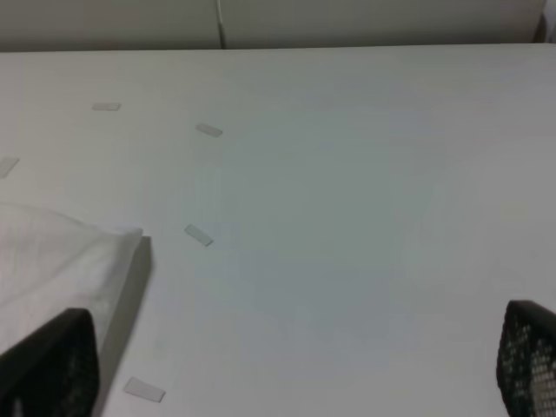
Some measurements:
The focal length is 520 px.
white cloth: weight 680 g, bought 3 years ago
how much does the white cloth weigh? the white cloth weighs 680 g.
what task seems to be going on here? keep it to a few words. probably handling or folding a cloth
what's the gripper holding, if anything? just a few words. nothing that can be seen
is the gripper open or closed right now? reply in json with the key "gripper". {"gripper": "open"}
How far into the scene is the spot at pixel (53, 252), counting from the camera? 16.2 in.
Would you say the surface at (298, 86) or the surface at (328, 202) is farther from the camera? The surface at (298, 86).
